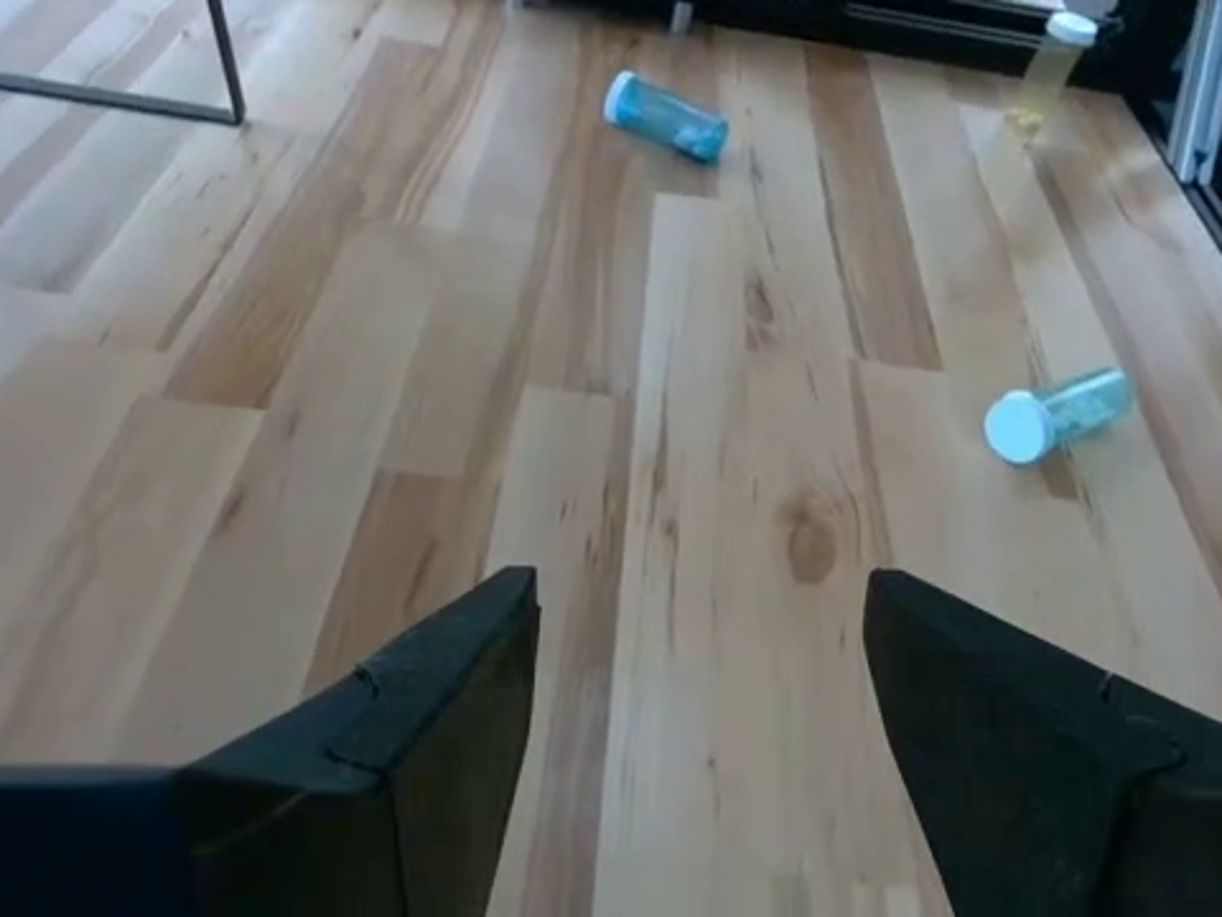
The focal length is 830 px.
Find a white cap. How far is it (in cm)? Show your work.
Pixel: (1019, 424)
Edge pixels: (1003, 398), (1034, 459)
Size in pixels = √((1034 − 1003)² + (459 − 398)²) = 68 px
Real size ≈ 2.6 cm
Distance = focal length × real size / size in pixels = 830 × 2.6 / 68 = 31.7 cm
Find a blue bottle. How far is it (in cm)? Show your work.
Pixel: (645, 110)
Edge pixels: (610, 92), (725, 142)
Size in pixels = √((725 − 610)² + (142 − 92)²) = 125 px
Real size ≈ 6.5 cm
Distance = focal length × real size / size in pixels = 830 × 6.5 / 125 = 43.2 cm
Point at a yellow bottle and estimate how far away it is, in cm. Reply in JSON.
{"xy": [1039, 98], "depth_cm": 49.9}
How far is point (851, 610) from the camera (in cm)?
27.7
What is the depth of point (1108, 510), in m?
0.32
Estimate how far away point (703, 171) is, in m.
0.43
